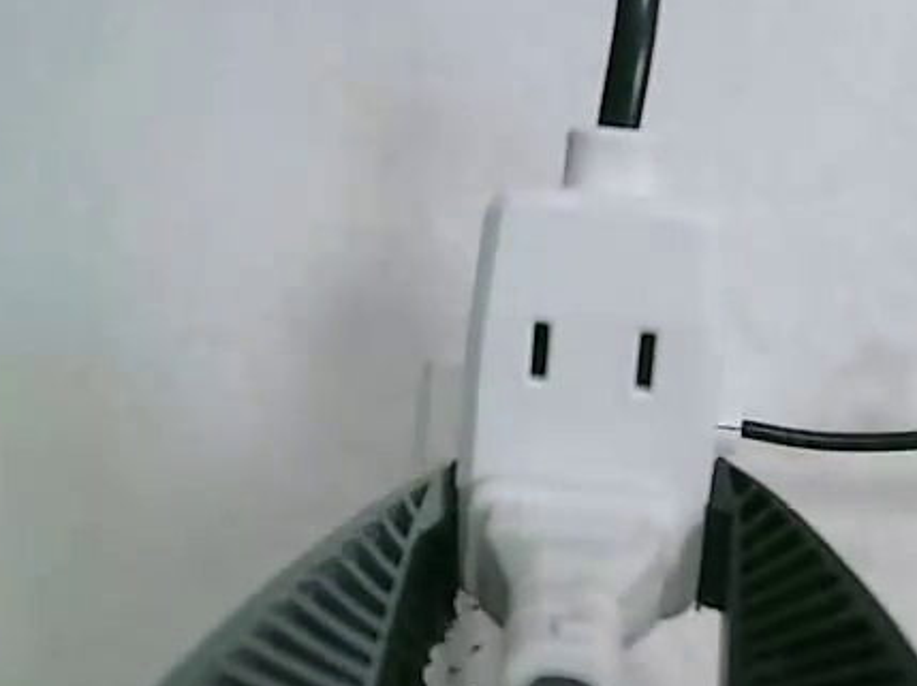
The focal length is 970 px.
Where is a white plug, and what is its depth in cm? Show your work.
Position in the image: (593, 347)
Endpoints: (573, 675), (607, 129)
Apparent span = √((607 - 573)² + (675 - 129)²) = 547 px
True span ≈ 5.9 cm
Depth = focal length · true span / apparent span = 970 · 5.9 / 547 = 10.5 cm
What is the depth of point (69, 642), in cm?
18.1
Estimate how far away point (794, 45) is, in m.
0.163
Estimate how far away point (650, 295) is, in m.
0.107
